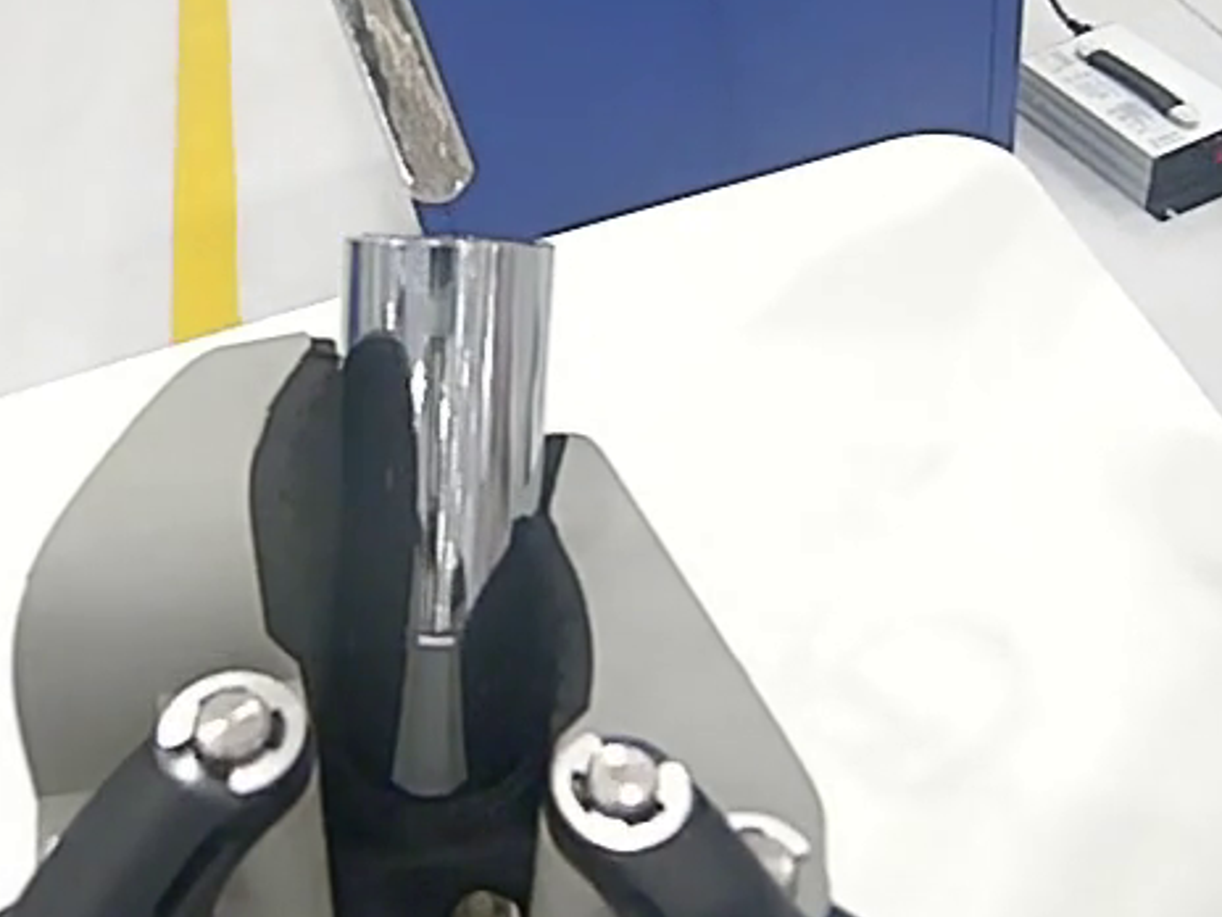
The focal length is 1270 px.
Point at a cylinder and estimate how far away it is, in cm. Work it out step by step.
Position in the image: (464, 312)
Endpoints: (427, 792), (450, 239)
Span in the image = √((450 - 427)² + (792 - 239)²) = 553 px
Actual span ≈ 4.7 cm
Depth = focal length · actual span / span in the image = 1270 · 4.7 / 553 = 10.8 cm
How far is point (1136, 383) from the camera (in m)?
0.490
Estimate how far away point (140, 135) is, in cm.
203.5
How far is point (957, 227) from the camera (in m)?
0.570
